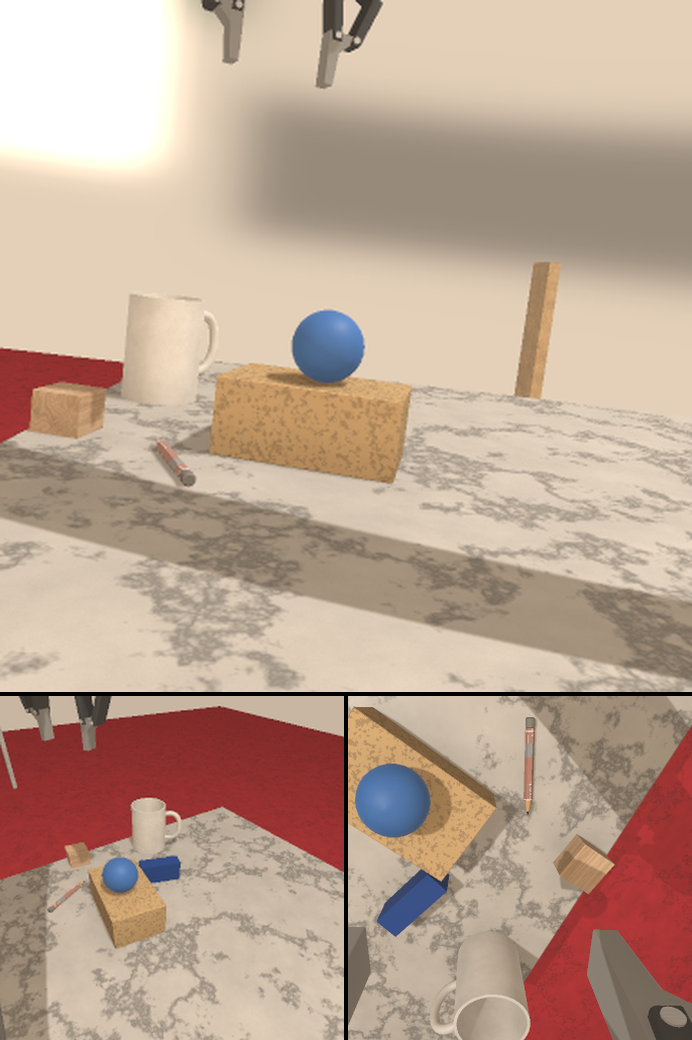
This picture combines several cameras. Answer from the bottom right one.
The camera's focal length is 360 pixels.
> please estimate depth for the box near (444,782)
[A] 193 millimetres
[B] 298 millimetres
B
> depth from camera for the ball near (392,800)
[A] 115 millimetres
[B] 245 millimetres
B
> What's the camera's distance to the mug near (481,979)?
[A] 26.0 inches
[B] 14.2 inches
B
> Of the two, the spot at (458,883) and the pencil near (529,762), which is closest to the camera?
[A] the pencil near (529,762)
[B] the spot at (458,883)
A
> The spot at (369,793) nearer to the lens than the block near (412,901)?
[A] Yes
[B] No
A
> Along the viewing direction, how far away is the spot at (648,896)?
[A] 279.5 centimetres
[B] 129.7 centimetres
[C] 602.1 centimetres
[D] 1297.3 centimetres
B
